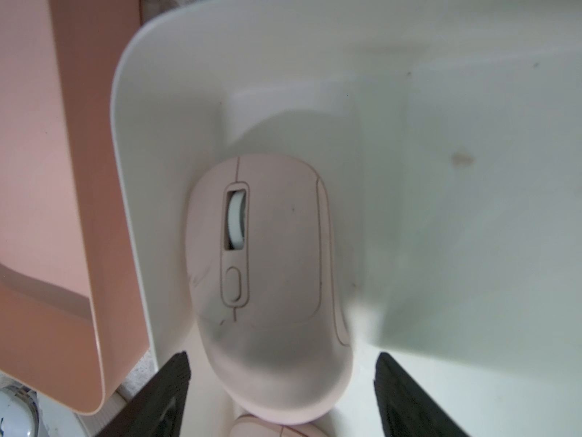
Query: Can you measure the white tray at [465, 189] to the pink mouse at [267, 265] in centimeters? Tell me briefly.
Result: Going straight from the white tray at [465, 189] to the pink mouse at [267, 265] covers 7 cm.
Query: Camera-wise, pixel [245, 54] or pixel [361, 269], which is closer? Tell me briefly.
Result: Out of pixel [245, 54] and pixel [361, 269], closest to the camera is pixel [245, 54].
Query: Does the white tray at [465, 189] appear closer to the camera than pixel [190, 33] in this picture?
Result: no
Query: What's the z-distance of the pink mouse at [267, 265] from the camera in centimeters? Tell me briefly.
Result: The pink mouse at [267, 265] has a depth from the camera of 8 cm.
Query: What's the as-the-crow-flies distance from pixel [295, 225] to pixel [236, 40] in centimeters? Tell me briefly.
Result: distance from pixel [295, 225] to pixel [236, 40] is roughly 5 cm
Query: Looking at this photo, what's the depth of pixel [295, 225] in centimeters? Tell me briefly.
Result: The estimated depth of pixel [295, 225] from the camera is 8 cm.
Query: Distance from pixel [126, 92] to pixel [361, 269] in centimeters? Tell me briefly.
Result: Measured in 3D, the distance from pixel [361, 269] to pixel [126, 92] is 10 cm.
